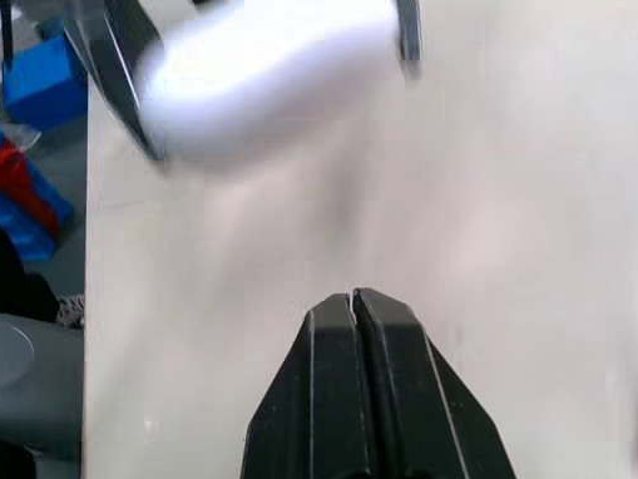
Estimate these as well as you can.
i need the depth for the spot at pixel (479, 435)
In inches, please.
Roughly 2.4 in.

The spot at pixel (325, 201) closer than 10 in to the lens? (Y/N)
Y.

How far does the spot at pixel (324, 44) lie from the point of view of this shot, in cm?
Roughly 8.3 cm.

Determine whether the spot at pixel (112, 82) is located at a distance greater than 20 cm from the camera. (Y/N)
N.

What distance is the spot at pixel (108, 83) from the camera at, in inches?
Roughly 3.7 in.

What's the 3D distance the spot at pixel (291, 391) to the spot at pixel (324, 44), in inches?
Roughly 2.2 in.

